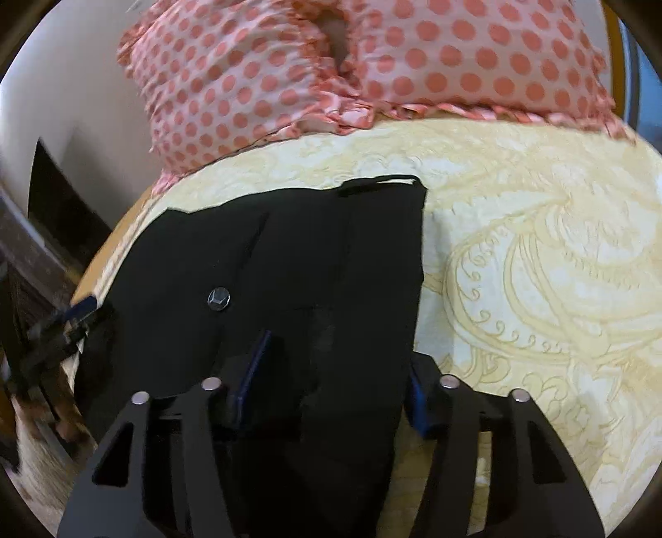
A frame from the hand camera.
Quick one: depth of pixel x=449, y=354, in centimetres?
11.0cm.
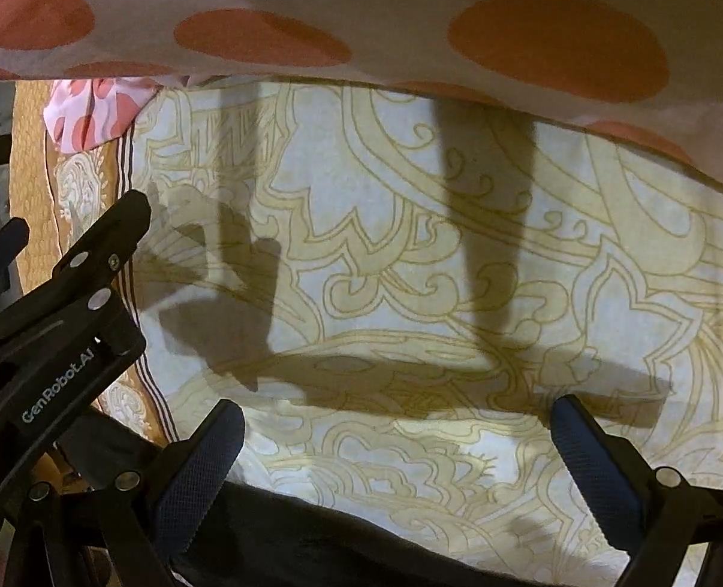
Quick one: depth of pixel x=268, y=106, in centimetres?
11.7cm.
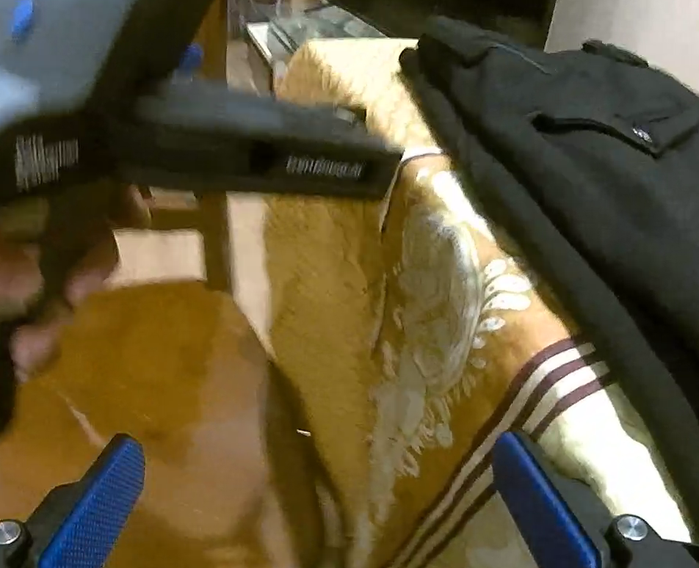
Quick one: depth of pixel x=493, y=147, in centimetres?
15.8cm.
